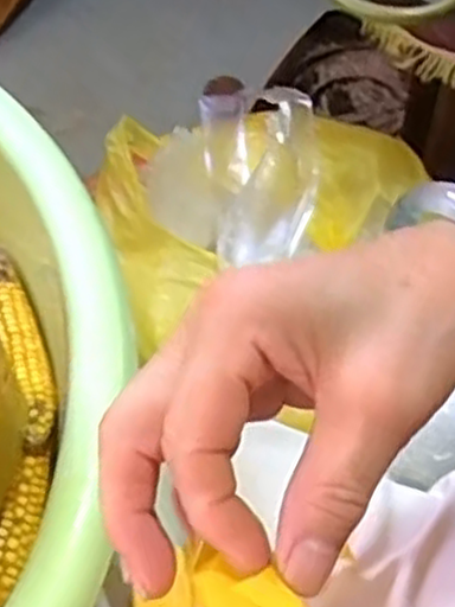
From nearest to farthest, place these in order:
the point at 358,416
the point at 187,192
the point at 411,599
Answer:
the point at 358,416 → the point at 411,599 → the point at 187,192

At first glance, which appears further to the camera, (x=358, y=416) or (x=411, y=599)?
(x=411, y=599)

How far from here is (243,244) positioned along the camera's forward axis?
0.634 m

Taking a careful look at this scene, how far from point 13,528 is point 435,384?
34.4 cm

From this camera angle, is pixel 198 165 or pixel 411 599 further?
pixel 198 165

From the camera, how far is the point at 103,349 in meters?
0.432

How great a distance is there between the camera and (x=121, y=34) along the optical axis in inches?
63.89

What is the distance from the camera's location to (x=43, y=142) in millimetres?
514

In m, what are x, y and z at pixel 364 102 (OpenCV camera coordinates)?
(0.213, -0.311, 1.364)

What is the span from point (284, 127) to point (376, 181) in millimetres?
85

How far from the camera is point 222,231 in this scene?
2.105 feet

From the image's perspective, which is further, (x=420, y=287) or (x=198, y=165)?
(x=198, y=165)

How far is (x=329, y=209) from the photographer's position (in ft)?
2.128

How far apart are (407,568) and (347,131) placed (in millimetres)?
340

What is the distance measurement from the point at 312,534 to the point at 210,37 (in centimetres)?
142.2

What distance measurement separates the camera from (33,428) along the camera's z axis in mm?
519

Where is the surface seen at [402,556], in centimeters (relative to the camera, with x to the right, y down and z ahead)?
(9.0, 13.0, 44.9)

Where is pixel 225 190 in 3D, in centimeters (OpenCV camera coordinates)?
(-0.1, -8.7, 67.3)

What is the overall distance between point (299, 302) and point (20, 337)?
33.7cm

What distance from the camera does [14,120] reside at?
52.1cm

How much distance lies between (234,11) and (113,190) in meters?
0.949

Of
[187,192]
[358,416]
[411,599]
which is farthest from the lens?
[187,192]

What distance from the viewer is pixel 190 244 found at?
64.7 centimetres
